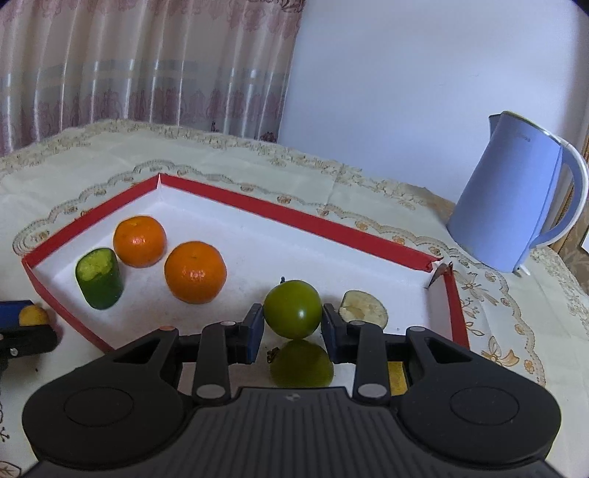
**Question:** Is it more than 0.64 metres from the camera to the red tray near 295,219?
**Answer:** No.

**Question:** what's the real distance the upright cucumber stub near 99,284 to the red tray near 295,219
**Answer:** 0.183 metres.

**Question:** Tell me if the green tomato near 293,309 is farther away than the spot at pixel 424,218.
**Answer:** No.

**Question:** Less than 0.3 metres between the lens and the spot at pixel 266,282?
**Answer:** Yes.

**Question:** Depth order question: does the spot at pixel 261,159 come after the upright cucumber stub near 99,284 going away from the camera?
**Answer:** Yes.

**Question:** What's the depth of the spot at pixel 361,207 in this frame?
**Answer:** 0.396 metres.

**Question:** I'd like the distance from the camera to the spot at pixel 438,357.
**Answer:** 0.075 metres.

